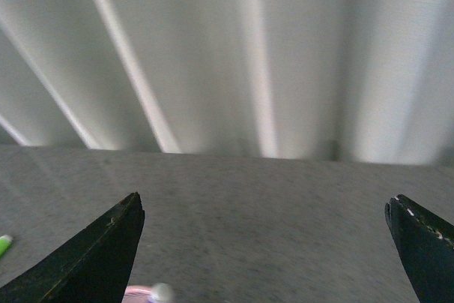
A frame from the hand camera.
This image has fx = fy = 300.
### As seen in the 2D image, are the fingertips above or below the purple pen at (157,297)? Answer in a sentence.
In the 2D image, the fingertips are above the purple pen at (157,297).

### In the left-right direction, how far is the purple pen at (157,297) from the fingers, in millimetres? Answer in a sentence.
The left/right gap between the gripper fingers and the purple pen at (157,297) measures 62 millimetres left.

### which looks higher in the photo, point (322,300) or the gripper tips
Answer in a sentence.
In the photo, the gripper tips appear higher than point (322,300).

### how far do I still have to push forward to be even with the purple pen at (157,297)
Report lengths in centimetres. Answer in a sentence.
The purple pen at (157,297) lies ahead of the gripper tips, along the gripper axis, by 4.5 centimetres.

